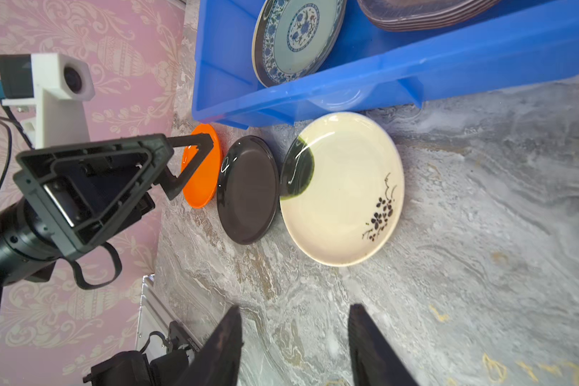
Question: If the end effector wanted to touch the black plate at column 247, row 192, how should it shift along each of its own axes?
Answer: 6.9 centimetres to the left, then 8.9 centimetres down, then 25.7 centimetres forward.

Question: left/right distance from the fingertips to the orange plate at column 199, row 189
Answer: 17.9 centimetres to the left.

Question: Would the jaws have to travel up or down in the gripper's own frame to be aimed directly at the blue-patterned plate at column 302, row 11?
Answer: Up.

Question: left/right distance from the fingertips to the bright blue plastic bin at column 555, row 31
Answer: 10.8 centimetres to the right.

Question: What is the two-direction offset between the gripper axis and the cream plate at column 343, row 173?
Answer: 5.5 centimetres to the right, then 2.3 centimetres down.

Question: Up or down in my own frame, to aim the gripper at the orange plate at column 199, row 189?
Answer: Down.

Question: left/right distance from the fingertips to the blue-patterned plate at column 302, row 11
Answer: 1.1 centimetres to the right.

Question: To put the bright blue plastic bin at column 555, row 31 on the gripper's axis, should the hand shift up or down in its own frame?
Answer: Up.

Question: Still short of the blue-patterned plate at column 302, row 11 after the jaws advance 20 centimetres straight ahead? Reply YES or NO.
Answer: YES.

